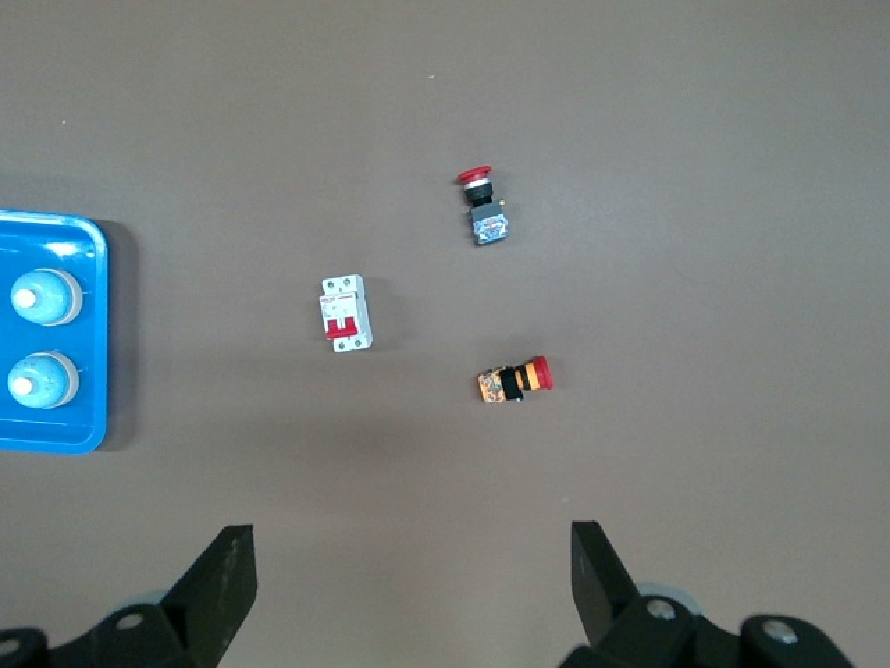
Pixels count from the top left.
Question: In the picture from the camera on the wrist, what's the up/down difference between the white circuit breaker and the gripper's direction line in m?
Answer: up by 0.042

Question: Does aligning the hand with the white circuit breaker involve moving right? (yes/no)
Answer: No

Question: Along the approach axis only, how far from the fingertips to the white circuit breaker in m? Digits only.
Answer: 0.382

